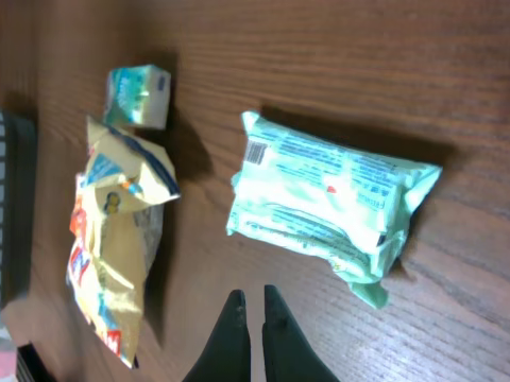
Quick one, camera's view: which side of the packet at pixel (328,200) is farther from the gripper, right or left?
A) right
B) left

A

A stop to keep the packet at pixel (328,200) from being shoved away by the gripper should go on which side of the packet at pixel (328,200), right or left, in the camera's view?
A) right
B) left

A

